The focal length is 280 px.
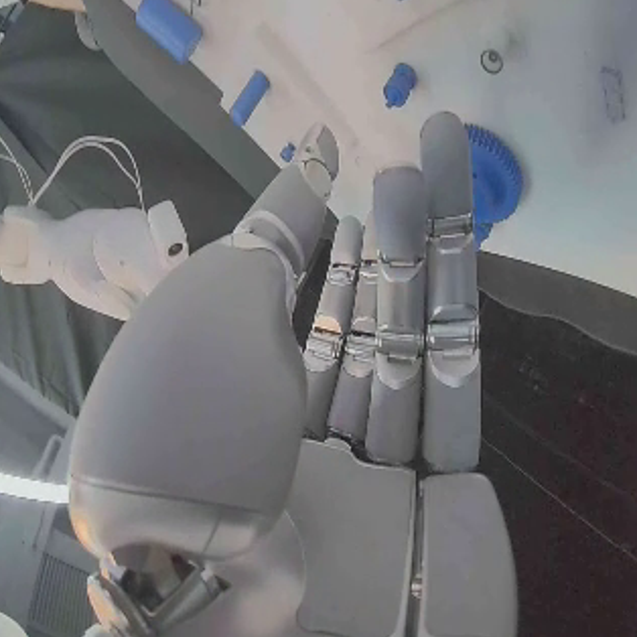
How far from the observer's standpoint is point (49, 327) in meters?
0.867

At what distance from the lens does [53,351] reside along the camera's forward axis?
89.6 centimetres

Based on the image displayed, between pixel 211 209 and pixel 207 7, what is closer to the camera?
pixel 207 7

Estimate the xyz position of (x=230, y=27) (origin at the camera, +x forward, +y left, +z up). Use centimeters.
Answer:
(16.1, 6.4, 18.7)

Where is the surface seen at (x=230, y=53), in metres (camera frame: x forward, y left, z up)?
(0.191, 0.074, 0.192)

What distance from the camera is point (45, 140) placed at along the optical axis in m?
0.691

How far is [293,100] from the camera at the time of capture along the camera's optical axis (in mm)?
199

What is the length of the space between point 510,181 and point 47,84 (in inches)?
62.21

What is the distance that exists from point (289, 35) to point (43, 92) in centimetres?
143.4

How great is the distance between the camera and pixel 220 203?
3.146ft

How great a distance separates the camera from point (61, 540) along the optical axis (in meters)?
1.060

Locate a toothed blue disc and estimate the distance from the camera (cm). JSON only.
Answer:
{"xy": [489, 181], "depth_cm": 12.5}

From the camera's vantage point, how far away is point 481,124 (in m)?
0.115

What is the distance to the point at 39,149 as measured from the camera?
0.685 m

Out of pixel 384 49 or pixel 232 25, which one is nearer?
pixel 384 49

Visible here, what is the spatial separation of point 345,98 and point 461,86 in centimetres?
8.4

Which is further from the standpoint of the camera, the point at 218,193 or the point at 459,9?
the point at 218,193

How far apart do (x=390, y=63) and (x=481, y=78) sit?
4.9 cm
